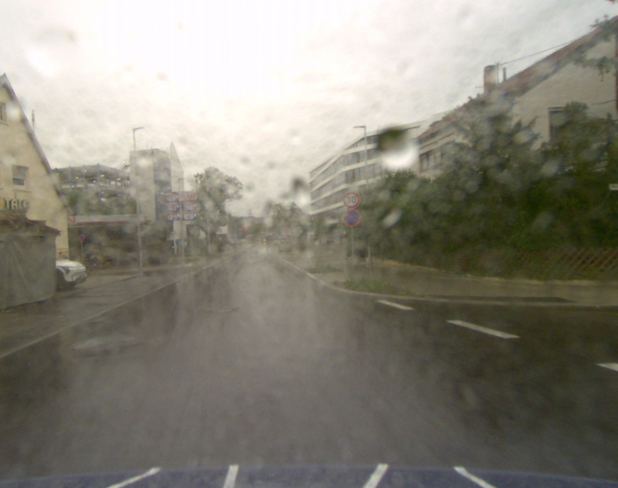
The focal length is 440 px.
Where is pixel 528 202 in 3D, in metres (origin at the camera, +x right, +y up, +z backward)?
(5.64, 1.11, -12.95)

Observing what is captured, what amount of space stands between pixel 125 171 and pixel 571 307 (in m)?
72.5

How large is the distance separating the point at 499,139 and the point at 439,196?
8.69 feet

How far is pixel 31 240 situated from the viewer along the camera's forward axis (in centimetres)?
1265

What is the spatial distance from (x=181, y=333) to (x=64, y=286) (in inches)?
340

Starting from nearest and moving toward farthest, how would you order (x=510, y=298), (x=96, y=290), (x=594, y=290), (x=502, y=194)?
1. (x=594, y=290)
2. (x=510, y=298)
3. (x=502, y=194)
4. (x=96, y=290)

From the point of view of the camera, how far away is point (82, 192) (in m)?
60.1

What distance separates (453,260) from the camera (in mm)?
16019

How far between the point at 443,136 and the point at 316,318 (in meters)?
17.6

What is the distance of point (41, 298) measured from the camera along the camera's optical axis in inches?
452

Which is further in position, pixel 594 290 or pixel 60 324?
pixel 594 290

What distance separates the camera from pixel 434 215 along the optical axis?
15080 millimetres

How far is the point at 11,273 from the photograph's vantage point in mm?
10182

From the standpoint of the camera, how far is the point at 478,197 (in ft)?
46.6

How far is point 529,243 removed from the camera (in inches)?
495

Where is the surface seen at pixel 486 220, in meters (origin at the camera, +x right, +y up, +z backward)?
(4.95, 0.69, -13.94)

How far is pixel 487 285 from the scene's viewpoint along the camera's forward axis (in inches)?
553

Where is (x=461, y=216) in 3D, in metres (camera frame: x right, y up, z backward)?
(4.53, 0.86, -14.79)

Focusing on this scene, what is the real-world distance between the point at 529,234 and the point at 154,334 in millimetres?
9843

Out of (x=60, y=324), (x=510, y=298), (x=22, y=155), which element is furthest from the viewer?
(x=22, y=155)

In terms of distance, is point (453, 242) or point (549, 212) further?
point (453, 242)

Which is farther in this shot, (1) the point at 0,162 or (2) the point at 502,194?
(1) the point at 0,162

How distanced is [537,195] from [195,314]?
9335 millimetres
